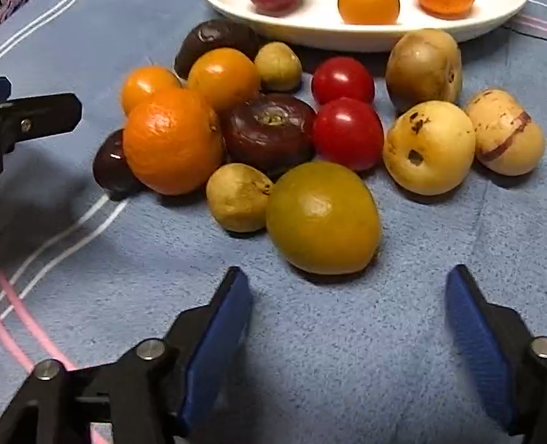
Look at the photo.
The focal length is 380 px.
Which lies at a shorter distance from the camera: point column 367, row 359 or point column 33, row 40?

Pretty sure it's point column 367, row 359.

What's the depth of point column 129, row 62 in this frame, in centimeters?

I'd say 24.7 cm.

Find the depth of point column 519, row 124. Use centimeters.

That's 12.5 cm.

